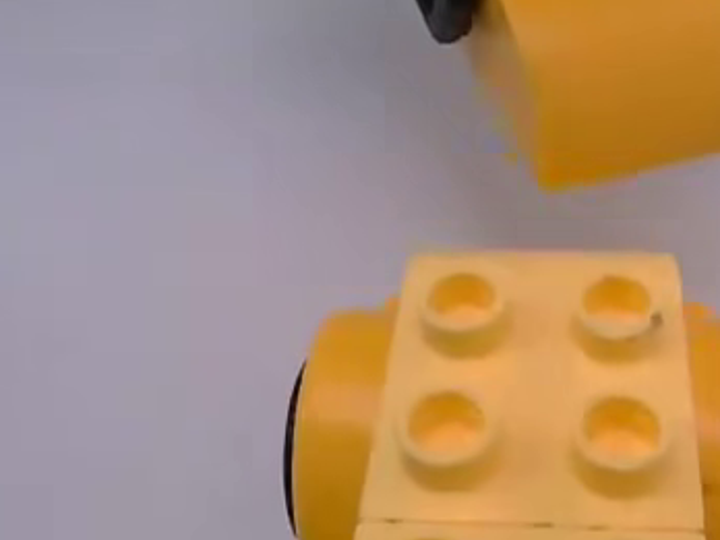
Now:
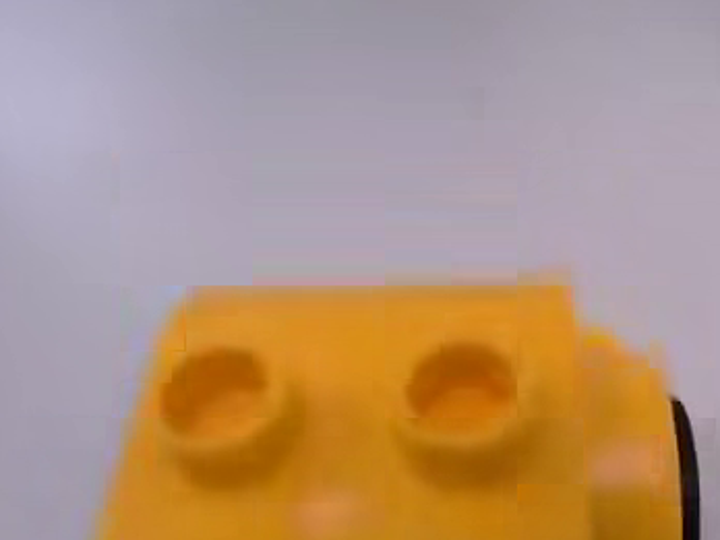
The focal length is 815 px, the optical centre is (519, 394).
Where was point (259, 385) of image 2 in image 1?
moved
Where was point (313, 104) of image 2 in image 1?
[250, 34]
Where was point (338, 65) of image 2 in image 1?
[265, 7]
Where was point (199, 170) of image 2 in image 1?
[165, 85]
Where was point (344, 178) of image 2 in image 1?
[288, 78]
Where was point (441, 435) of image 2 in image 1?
moved
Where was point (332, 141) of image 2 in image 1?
[272, 56]
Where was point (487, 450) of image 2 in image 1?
moved
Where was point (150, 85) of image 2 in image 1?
[106, 34]
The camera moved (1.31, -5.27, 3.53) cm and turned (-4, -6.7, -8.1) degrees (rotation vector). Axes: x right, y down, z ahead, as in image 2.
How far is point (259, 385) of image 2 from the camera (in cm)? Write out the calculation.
In image 1: it moved, so can't triangulate
Depth: about 6.6 cm
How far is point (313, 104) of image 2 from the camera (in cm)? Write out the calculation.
In image 1: (250, 34)
Lens distortion: small
With the camera's turn undone = (250, 34) rotated by (4, 6.7, 8.1) degrees = (402, -53)
Shift in y = -53 - 104 = -157 px
Pixels from centre = -53 - 394 = -447 px
Depth = (focal length * move down - pixels from centre * move ahead) / shift = (815 * (-5.27) - (-447) * 3.53) / (-157) = (-4295.05 - (-1577.91)) / (-157) = -2717.14 / (-157) = 17.3 cm
